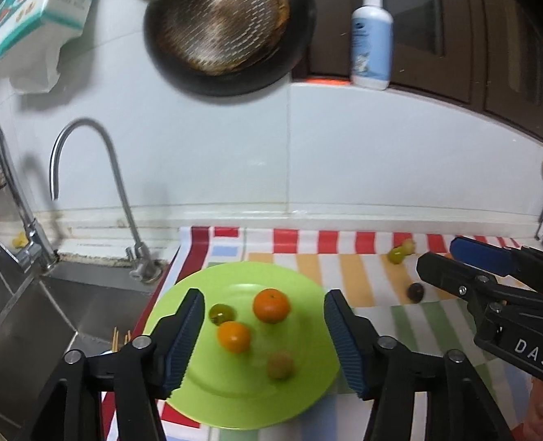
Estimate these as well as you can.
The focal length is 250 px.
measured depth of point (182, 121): 13 inches.
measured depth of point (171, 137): 14 inches.
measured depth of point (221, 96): 12 inches.
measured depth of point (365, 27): 10 inches.
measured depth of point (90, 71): 11 inches.
